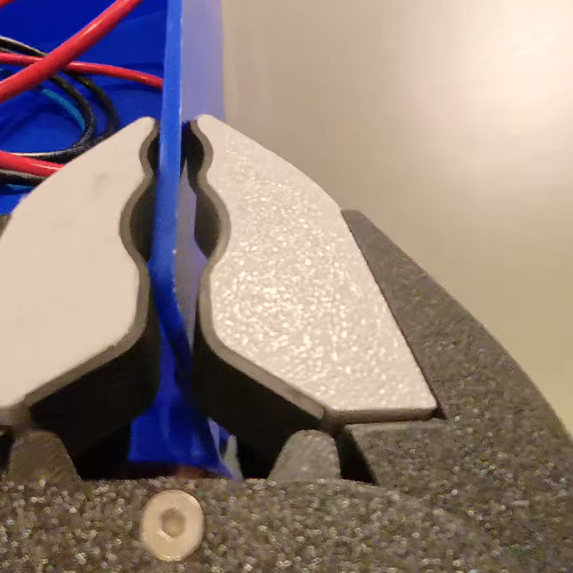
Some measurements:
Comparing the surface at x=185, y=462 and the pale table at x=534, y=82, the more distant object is the pale table at x=534, y=82.
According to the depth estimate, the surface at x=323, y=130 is 9.4 inches from the camera.
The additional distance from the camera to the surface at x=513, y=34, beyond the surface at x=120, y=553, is 7.7 inches.
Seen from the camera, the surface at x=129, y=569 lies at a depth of 2.0 inches.
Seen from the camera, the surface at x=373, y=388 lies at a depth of 2.9 inches.
